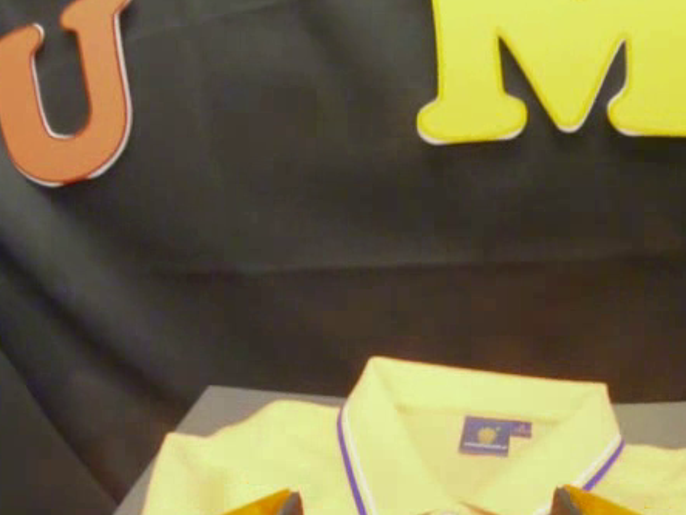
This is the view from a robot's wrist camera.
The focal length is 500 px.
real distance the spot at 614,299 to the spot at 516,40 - 396 mm.
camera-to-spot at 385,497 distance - 223 mm.
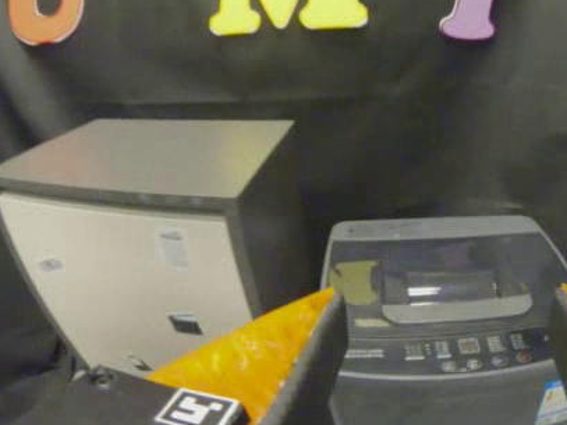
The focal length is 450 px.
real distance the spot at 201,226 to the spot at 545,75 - 891 mm.
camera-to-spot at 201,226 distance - 451 mm.
